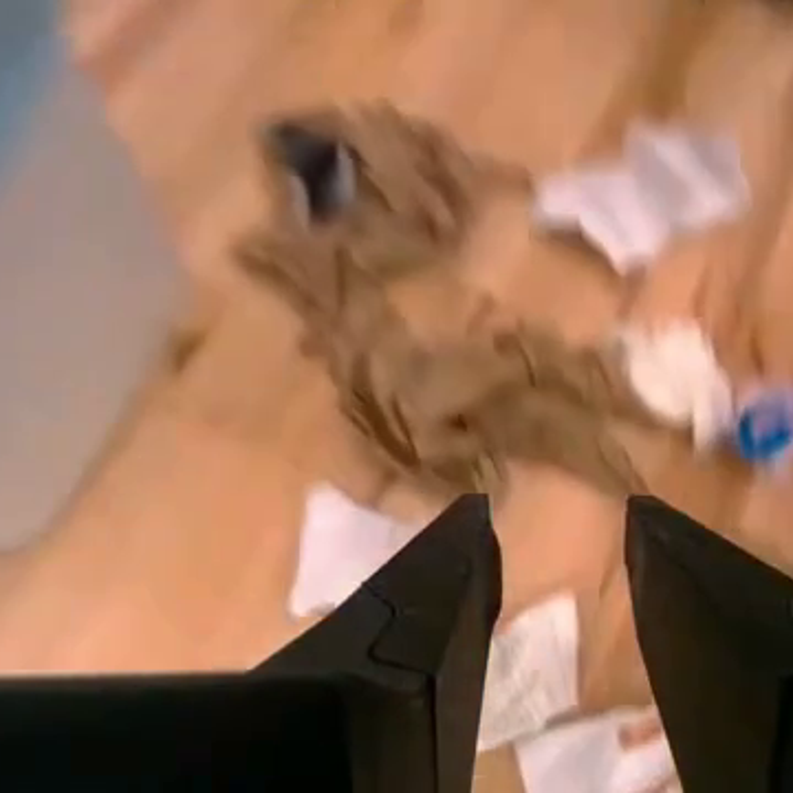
Quick one: depth of the white paper scrap located at <529, 683>?
A: 33 centimeters
B: 56 centimeters
-> A
To aim straight at the white paper scrap located at <529, 683>, how far up or down in the gripper's frame should the gripper travel?
A: up by 18 centimeters
B: down by 18 centimeters
-> B
